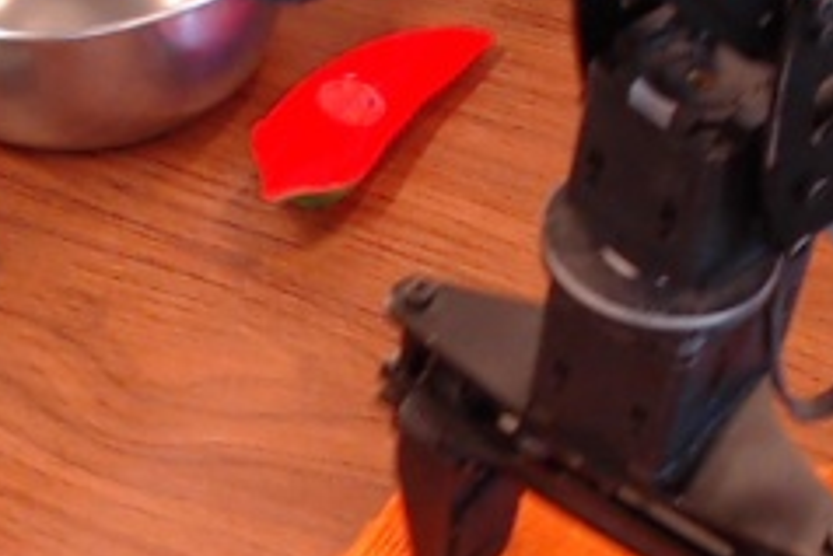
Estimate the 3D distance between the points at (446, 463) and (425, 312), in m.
0.029
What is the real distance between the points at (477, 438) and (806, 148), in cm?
10.9
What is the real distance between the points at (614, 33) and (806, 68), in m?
0.047
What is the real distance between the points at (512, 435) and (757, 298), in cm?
7.4
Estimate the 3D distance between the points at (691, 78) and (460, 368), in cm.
9.6
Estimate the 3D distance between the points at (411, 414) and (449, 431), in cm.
0.8
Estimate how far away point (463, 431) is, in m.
0.402
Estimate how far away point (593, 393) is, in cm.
36.9
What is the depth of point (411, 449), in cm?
40.6
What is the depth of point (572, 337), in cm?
36.4
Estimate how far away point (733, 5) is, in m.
0.277
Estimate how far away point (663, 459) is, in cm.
36.9
